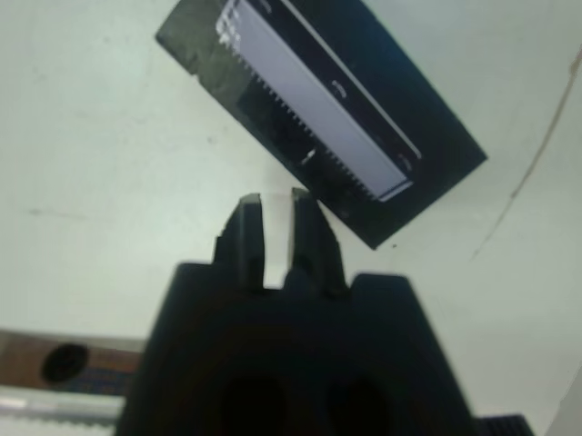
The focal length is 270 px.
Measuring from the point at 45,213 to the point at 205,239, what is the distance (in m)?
0.09

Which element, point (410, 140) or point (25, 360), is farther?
point (25, 360)

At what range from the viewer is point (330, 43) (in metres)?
0.09

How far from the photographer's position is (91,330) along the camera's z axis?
7.16 inches

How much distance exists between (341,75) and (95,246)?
0.517ft

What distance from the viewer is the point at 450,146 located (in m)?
0.10

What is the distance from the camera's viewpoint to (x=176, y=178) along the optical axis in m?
0.14

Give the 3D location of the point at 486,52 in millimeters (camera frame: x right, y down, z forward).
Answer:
(83, -66, 104)

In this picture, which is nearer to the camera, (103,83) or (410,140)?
(410,140)

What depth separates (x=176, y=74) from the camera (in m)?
0.12

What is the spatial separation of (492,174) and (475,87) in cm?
3.8

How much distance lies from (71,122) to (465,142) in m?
0.17

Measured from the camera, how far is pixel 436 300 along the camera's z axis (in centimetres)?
14.3

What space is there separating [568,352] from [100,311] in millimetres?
284

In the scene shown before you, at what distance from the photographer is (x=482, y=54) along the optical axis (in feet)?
0.34

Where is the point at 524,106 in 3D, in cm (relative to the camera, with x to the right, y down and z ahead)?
(10.2, -4.6, 10.7)

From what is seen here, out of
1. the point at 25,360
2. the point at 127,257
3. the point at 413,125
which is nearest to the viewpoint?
the point at 413,125

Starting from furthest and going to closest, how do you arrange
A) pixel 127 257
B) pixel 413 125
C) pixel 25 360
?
pixel 25 360, pixel 127 257, pixel 413 125

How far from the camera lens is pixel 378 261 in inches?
5.50

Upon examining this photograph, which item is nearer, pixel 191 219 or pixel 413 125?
pixel 413 125

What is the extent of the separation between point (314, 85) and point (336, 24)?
0.02m

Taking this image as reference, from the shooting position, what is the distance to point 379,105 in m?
0.09

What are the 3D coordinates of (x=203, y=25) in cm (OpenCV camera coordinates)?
(-2.4, -6.6, 9.0)
